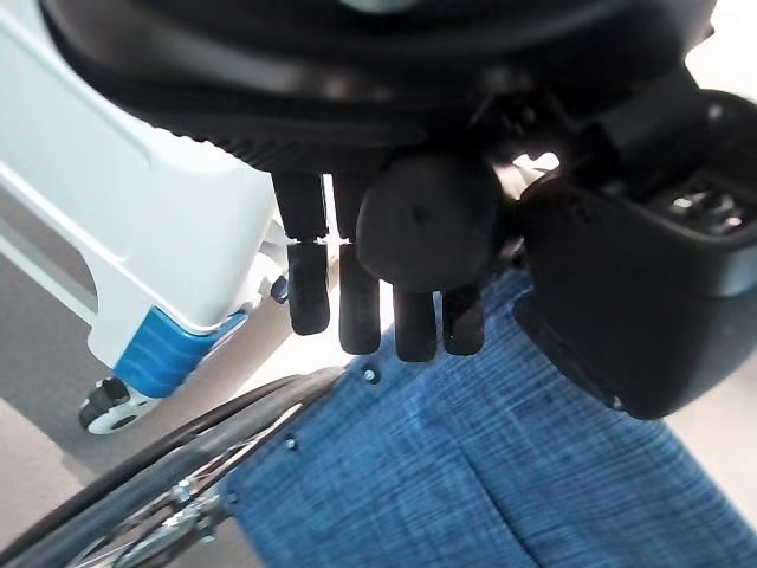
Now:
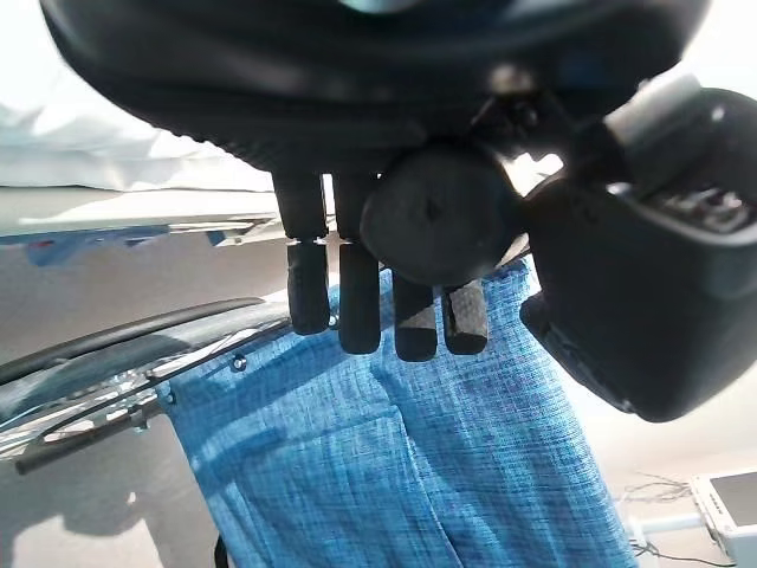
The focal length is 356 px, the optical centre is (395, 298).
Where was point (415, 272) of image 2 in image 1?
on the gripper
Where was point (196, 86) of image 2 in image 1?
on the gripper
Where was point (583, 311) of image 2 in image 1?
on the gripper
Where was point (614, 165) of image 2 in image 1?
on the gripper
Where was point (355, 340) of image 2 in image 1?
moved
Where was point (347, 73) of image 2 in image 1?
on the gripper
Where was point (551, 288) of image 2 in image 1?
on the gripper
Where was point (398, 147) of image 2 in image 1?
on the gripper
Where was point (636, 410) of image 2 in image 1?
on the gripper
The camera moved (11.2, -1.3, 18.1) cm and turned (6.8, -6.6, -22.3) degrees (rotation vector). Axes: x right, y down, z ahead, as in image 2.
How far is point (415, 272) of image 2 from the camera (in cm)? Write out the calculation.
Same point in image 1: it moves with the camera, so can't triangulate
Depth by eye ≈ 8.0 cm
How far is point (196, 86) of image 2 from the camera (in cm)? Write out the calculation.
Same point in image 1: it moves with the camera, so can't triangulate
Depth by eye ≈ 5.0 cm
